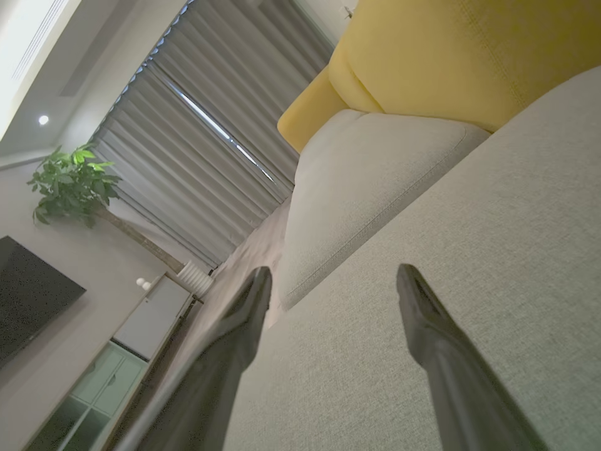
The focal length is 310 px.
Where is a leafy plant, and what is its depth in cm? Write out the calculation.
Pixel: (72, 181)
Edges: (43, 223), (97, 159)
Size in the image = sqrt((97 - 43)^2 + (223 - 159)^2) = 84 px
Physical size ≈ 77.4 cm
Depth = focal length * physical size / size in the image = 310 * 77.4 / 84 = 285.6 cm
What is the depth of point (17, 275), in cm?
219.0
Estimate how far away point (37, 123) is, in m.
2.931
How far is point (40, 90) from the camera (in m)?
2.651
